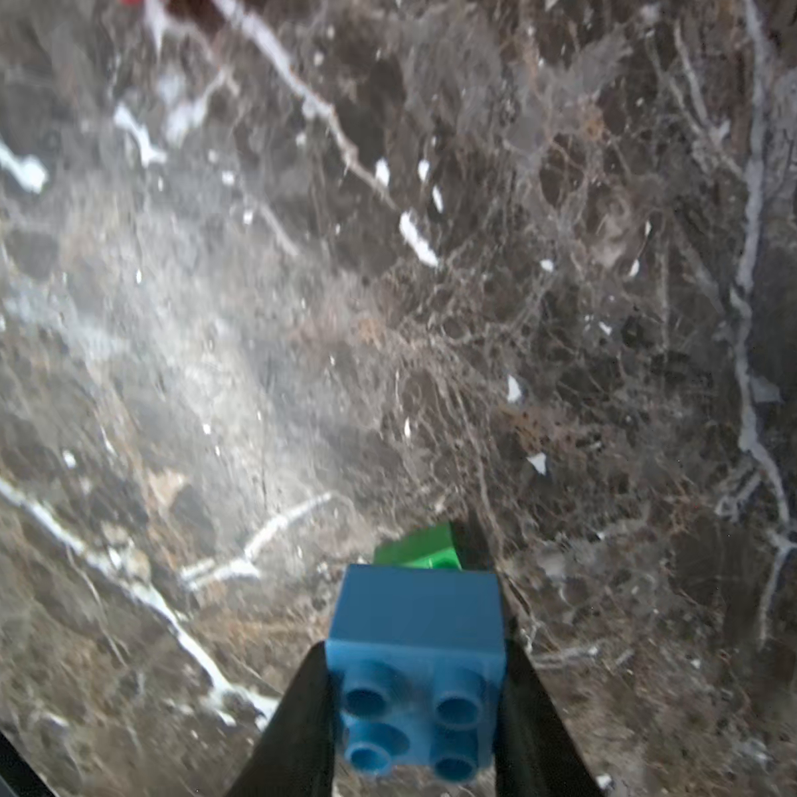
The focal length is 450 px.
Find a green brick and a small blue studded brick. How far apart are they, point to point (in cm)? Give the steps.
Green brick: at (424, 549), depth: about 16.4 cm
Small blue studded brick: at (415, 645), depth: about 7.9 cm
Offset across the image: about 1.0 cm
Depth offset = 16.4 - 7.9 = 8.5 cm
Distance = sqrt(offset across the image^2 + depth offset^2) = sqrt(1.0^2 + 8.5^2) = 8.6 cm
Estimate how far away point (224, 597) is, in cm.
18.1
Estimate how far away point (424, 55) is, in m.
0.136
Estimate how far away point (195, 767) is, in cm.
20.1
